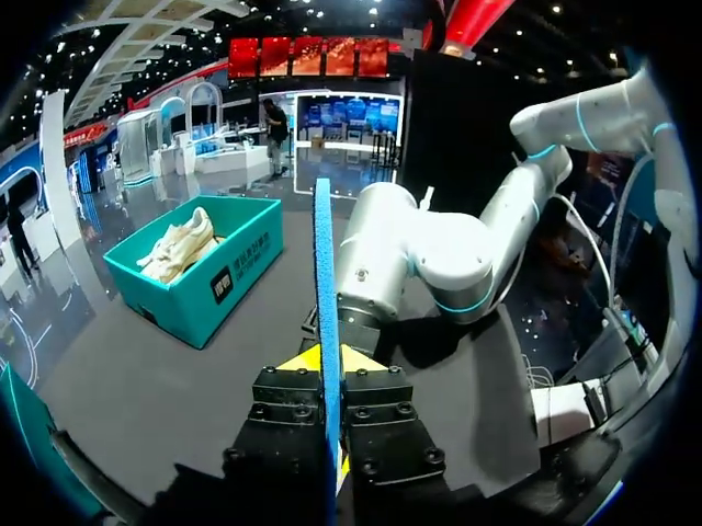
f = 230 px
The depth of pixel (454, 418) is 0.26 m.
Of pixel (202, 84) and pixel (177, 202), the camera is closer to pixel (177, 202).
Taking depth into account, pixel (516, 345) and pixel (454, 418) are 0.23 m apart.
